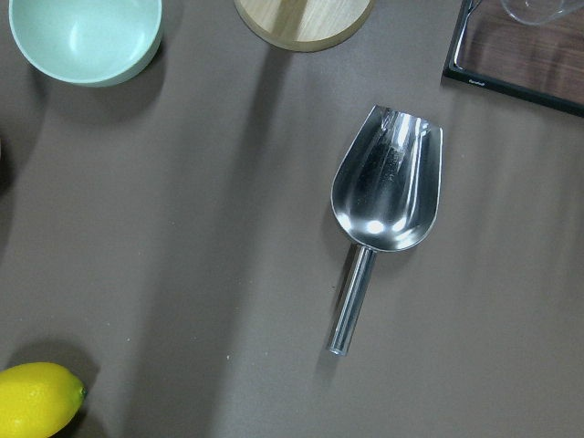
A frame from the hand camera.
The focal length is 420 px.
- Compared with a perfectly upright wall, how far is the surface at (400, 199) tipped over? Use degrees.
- 78°.
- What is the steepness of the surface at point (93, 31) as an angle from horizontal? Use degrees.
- 5°.
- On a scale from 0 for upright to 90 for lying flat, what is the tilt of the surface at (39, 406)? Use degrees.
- 63°.
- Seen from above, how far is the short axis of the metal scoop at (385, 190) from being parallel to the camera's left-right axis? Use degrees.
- 10°.
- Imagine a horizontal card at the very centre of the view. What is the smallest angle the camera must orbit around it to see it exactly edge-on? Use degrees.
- 86°.
